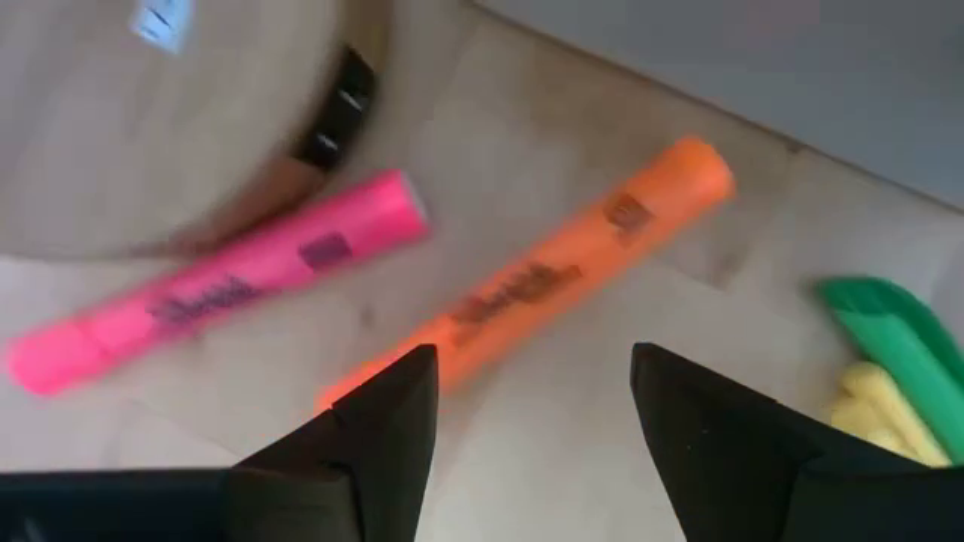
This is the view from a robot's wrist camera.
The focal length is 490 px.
If the orange marker near (527,286) were moved halfway toward the pink marker near (217,301), would it then be right of the pink marker near (217,301) in the camera's view?
(1) no (2) yes
2
Scanning the photo from the right edge inward, does the pink marker near (217,301) show up earlier than the orange marker near (527,286)?
(1) no (2) yes
1
